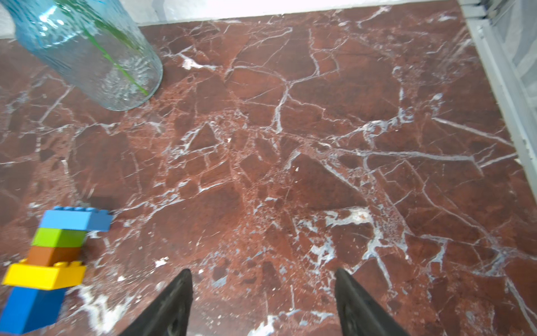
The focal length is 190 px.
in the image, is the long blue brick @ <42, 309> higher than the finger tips No.
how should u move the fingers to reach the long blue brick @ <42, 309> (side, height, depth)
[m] Left: 0.245 m, down: 0.135 m and forward: 0.057 m.
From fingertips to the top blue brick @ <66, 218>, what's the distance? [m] 0.273 m.
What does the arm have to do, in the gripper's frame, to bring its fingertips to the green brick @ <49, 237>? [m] Left: 0.255 m, down: 0.080 m and forward: 0.102 m.
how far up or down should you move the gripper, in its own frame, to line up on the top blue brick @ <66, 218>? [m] Down: 0.064 m.
